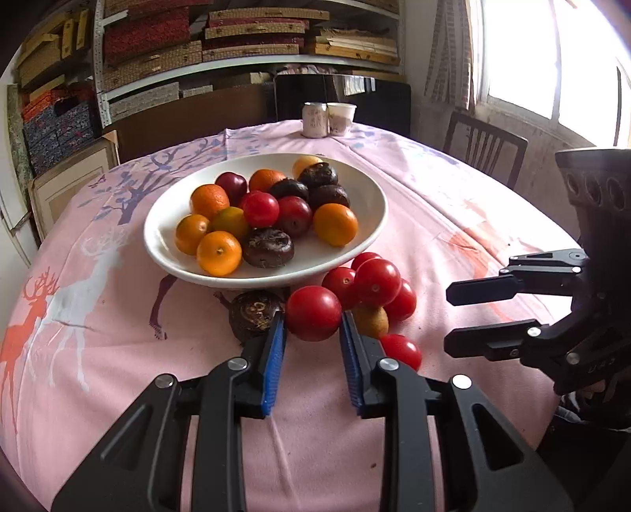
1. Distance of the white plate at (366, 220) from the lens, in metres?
0.23 m
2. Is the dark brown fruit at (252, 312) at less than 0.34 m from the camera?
yes
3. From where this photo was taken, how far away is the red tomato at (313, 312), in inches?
4 in
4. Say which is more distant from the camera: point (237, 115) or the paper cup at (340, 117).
point (237, 115)
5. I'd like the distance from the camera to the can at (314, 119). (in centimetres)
52 cm
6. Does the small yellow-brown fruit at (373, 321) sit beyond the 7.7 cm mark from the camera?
yes
